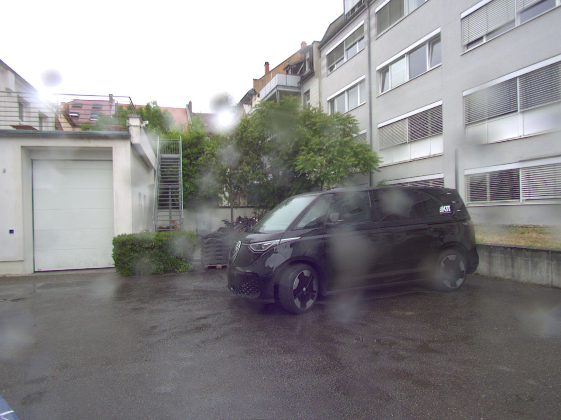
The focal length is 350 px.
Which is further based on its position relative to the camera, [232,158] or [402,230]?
[232,158]

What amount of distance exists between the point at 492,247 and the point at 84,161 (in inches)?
436

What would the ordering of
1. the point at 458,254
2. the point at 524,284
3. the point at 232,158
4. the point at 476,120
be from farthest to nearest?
1. the point at 232,158
2. the point at 476,120
3. the point at 524,284
4. the point at 458,254

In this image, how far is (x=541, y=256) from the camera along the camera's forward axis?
6.69 metres

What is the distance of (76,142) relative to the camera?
386 inches

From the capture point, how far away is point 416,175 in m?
16.8

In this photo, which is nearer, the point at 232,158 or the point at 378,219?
the point at 378,219

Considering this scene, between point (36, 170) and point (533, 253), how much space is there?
12648mm

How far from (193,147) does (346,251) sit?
62.7ft

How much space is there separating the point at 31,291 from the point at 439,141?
16.4 meters

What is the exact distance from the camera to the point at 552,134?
11.6 meters

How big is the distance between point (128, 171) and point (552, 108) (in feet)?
44.0

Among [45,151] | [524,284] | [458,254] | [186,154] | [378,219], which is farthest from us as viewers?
[186,154]

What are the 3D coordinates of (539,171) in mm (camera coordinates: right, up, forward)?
(8525, 1233, 12213)

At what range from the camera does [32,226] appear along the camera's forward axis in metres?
10.1

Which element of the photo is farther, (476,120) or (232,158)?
(232,158)

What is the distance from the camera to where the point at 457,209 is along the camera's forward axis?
22.0ft

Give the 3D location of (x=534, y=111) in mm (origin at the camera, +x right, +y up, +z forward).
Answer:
(8370, 3186, 12208)

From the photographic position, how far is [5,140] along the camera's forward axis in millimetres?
9320

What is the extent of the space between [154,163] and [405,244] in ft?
44.6

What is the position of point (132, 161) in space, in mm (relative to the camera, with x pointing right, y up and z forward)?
(-4603, 1477, 10520)

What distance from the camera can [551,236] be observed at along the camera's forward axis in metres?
8.84

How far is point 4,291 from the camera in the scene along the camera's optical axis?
9192 millimetres
